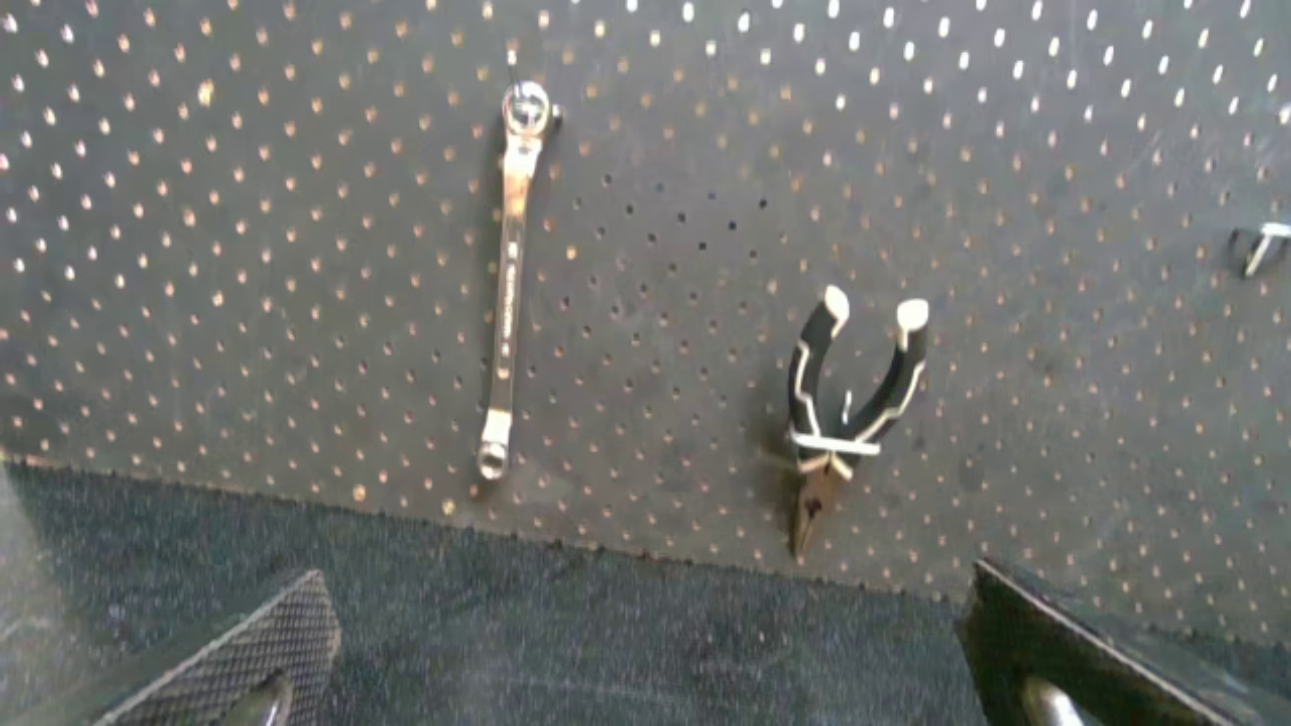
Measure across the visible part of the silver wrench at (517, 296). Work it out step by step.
Physical span ≈ 19.3 cm
Opposite edges: (506, 466), (533, 83)
Apparent span = √((533 − 506)² + (466 − 83)²) = 384 px
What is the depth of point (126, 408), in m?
0.365
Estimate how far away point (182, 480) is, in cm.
37.9
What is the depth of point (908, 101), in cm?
30.4
